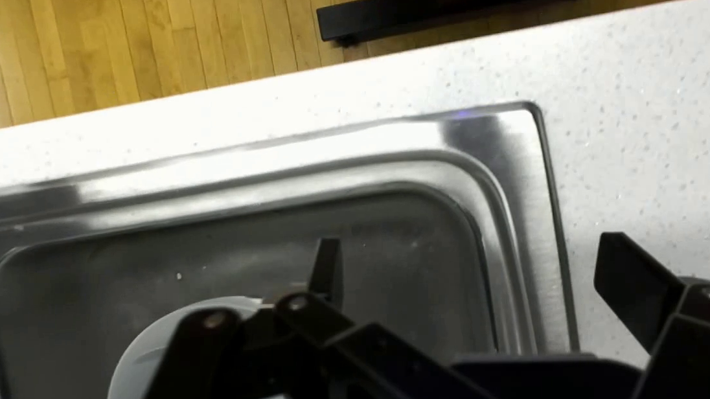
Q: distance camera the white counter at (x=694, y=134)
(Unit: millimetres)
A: Depth: 276 millimetres.
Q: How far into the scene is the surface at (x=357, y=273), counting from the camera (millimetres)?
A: That's 316 millimetres.
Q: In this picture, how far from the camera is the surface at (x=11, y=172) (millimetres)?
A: The camera is 337 millimetres from the surface at (x=11, y=172).
